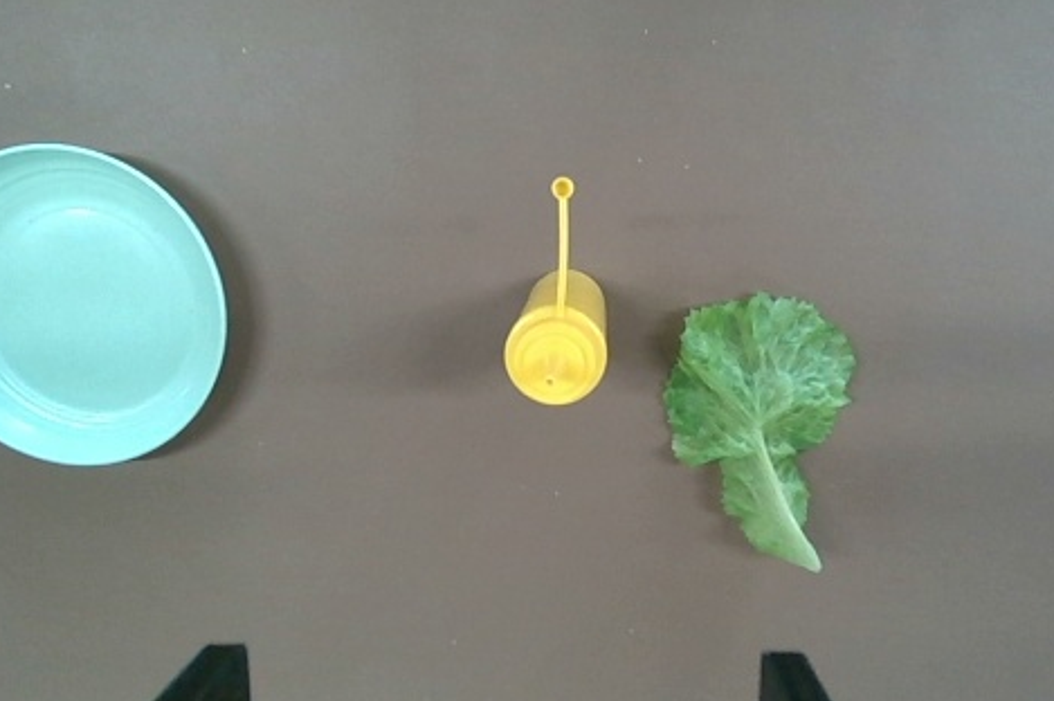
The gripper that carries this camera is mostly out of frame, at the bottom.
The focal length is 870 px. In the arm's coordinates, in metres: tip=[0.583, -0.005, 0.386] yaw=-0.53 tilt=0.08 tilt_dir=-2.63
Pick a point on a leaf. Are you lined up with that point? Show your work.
Leaf: pixel (756, 394)
Going straight down, the gripper lands at: (561, 390)
Error right in the image ~ 0.113 m
Error up in the image ~ -0.034 m
Image right, in the arm's axes = (cos(yaw), sin(yaw)) = (cos(-0.53), sin(-0.53)) = (0.863, -0.506)
Image up, in the arm's axes = (-sin(yaw), cos(yaw)) = (0.506, 0.863)
Move = error right * image right + error up * image up = 0.113 * (0.863, -0.506) + (-0.034) * (0.506, 0.863) = (0.080, -0.087) m
New position = tip + move = (0.583, -0.005) + (0.080, -0.087) = (0.663, -0.092) m
Length of the move = sqrt(0.080**2 + (-0.087)**2) = 0.118 m
Lined up (within 0.02 m)? 0.118 >= 0.02, so no
